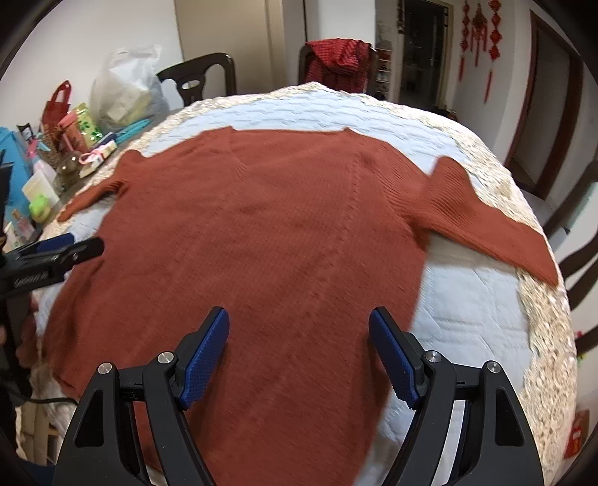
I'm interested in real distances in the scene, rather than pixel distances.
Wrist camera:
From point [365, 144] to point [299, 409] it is 28.7 cm.
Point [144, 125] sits 55.0 cm from the camera.
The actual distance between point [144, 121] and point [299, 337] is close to 86.0 cm.
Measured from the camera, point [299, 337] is 12.2 cm away.
